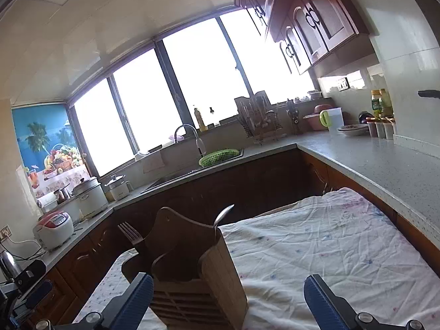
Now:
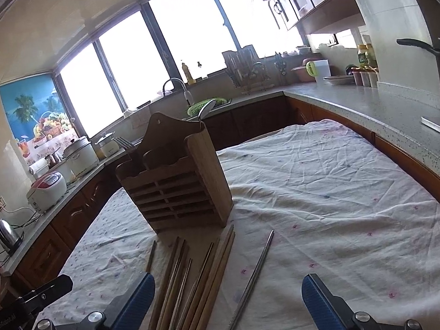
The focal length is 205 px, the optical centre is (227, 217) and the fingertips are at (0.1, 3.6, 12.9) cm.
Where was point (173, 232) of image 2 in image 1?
out of view
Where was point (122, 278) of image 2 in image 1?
out of view
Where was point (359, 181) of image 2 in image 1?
[380, 284]
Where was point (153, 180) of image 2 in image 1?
[163, 290]
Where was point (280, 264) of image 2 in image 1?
out of view
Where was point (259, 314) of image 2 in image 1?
out of view
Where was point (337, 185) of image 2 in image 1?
[358, 290]
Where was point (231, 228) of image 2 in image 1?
out of view
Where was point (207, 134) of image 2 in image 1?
[222, 242]
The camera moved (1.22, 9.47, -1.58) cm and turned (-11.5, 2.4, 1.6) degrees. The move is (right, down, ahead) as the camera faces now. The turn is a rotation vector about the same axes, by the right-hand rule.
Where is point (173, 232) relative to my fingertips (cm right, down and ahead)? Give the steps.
Same point in image 1: out of view, so can't triangulate
Depth by eye ≈ 32.0 cm
Right of the camera ≈ -8.6 cm
Down from the camera ≈ 2.3 cm
From the fingertips = (right, down, depth) - fingertips = (-8.6, 2.3, 32.0) - (0.1, 3.6, 12.9) = (-8.7, -1.3, 19.1) cm
Would closing now pinch that exact spot? no
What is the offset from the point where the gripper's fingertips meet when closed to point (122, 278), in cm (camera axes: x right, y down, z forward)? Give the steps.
Same point in image 1: out of view, so can't triangulate
Depth by eye ≈ 27.4 cm
Right of the camera ≈ -15.9 cm
Down from the camera ≈ 9.3 cm
From the fingertips = (right, down, depth) - fingertips = (-15.9, 9.3, 27.4) - (0.1, 3.6, 12.9) = (-16.0, 5.7, 14.5) cm
Would closing now pinch that exact spot? no
